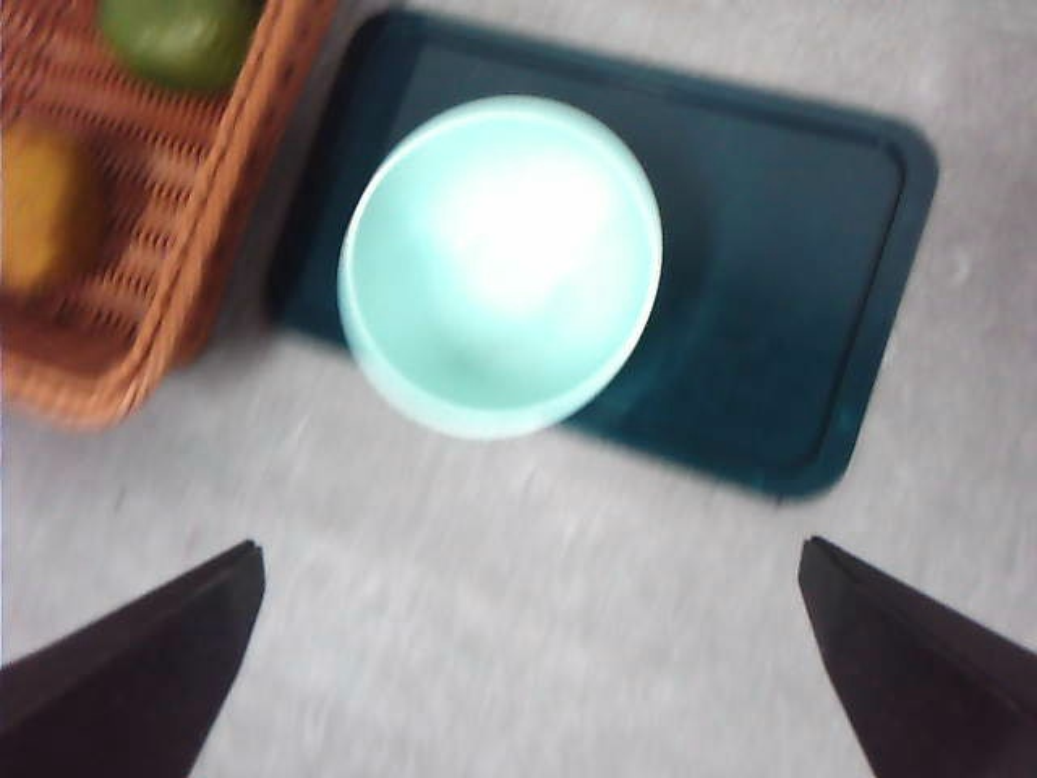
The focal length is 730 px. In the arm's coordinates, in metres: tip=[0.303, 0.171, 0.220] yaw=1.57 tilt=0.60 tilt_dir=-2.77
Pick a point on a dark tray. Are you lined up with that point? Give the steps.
Dark tray: at (794, 201)
Spot straight below the gripper: (638, 541)
Error right in the image ~ 0.067 m
Error up in the image ~ 0.141 m
Image right, in the arm's axes = (cos(yaw), sin(yaw)) = (cos(1.57), sin(1.57)) = (0.001, 1.000)
Image up, in the arm's axes = (-sin(yaw), cos(yaw)) = (-1.000, 0.001)
Move = error right * image right + error up * image up = 0.067 * (0.001, 1.000) + 0.141 * (-1.000, 0.001) = (-0.141, 0.067) m
Target = tip + move = (0.303, 0.171) + (-0.141, 0.067) = (0.162, 0.238) m
Distance to move = sqrt((-0.141)**2 + 0.067**2) = 0.156 m
Lined up (within 0.02 m)? 0.156 >= 0.02, so no
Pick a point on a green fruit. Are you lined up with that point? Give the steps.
Green fruit: at (182, 44)
Spot straight below the gripper: (638, 541)
Error right in the image ~ -0.181 m
Error up in the image ~ 0.202 m
Image right, in the arm's axes = (cos(yaw), sin(yaw)) = (cos(1.57), sin(1.57)) = (0.001, 1.000)
Image up, in the arm's axes = (-sin(yaw), cos(yaw)) = (-1.000, 0.001)
Move = error right * image right + error up * image up = -0.181 * (0.001, 1.000) + 0.202 * (-1.000, 0.001) = (-0.202, -0.181) m
Target = tip + move = (0.303, 0.171) + (-0.202, -0.181) = (0.101, -0.010) m
Distance to move = sqrt((-0.202)**2 + (-0.181)**2) = 0.271 m
Lined up (within 0.02 m)? 0.271 >= 0.02, so no
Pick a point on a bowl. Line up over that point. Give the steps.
Bowl: at (503, 250)
Spot straight below the gripper: (638, 541)
Error right in the image ~ -0.054 m
Error up in the image ~ 0.122 m
Image right, in the arm's axes = (cos(yaw), sin(yaw)) = (cos(1.57), sin(1.57)) = (0.001, 1.000)
Image up, in the arm's axes = (-sin(yaw), cos(yaw)) = (-1.000, 0.001)
Move = error right * image right + error up * image up = -0.054 * (0.001, 1.000) + 0.122 * (-1.000, 0.001) = (-0.122, -0.054) m
Target = tip + move = (0.303, 0.171) + (-0.122, -0.054) = (0.181, 0.117) m
Distance to move = sqrt((-0.122)**2 + (-0.054)**2) = 0.133 m
Already lined up (within 0.02 m)? 0.133 >= 0.02, so no
